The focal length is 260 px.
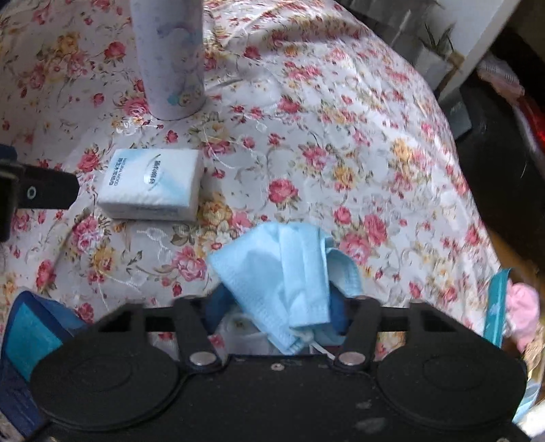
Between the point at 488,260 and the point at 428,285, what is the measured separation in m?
0.138

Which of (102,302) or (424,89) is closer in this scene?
(102,302)

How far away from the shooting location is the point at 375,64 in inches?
13.89

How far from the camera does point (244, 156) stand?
0.691 ft

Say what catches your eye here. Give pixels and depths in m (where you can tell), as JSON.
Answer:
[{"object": "tin", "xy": [496, 302]}, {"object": "floral tablecloth", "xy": [341, 136], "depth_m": 0.241}, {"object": "blue box", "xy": [31, 333]}, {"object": "crumpled light blue face mask", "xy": [286, 272], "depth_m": 0.128}]

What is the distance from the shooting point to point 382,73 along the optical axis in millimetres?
343

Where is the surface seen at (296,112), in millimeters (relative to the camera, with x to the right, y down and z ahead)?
(19, -114, 242)

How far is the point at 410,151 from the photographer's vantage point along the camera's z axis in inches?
9.86

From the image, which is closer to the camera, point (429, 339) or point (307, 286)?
point (429, 339)

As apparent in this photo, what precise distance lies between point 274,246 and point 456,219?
8.34 inches

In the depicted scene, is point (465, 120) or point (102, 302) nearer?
point (102, 302)

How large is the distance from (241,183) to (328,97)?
16.1 cm

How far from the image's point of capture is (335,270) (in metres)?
0.149

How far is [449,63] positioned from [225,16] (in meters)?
0.753

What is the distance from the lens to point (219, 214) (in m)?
0.184

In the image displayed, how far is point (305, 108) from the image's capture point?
0.249 meters

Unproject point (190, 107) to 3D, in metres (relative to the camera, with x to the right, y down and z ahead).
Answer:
(-0.078, -0.105, 0.202)

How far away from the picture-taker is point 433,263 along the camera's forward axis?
0.202 metres
